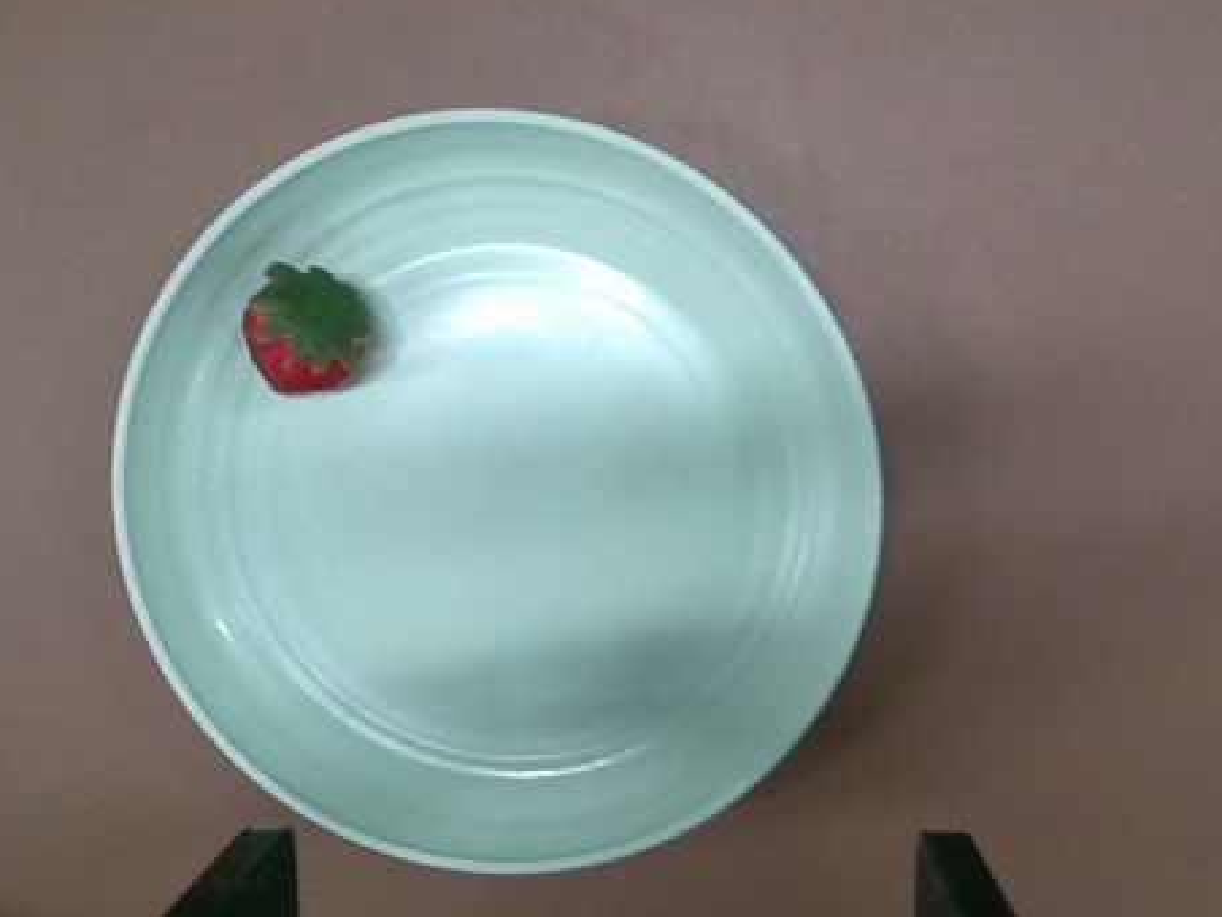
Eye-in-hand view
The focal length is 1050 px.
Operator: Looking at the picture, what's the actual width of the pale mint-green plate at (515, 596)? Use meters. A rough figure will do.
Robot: That'd be about 0.20 m.
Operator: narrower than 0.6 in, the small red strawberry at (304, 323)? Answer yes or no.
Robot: No
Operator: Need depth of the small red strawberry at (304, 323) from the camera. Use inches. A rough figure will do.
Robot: Roughly 10 in from the viewpoint.
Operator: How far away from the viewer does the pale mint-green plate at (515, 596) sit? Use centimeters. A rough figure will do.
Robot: Close to 29 cm.
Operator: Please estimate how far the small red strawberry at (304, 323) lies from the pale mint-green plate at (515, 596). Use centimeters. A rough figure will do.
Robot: Best guess: 9 cm.
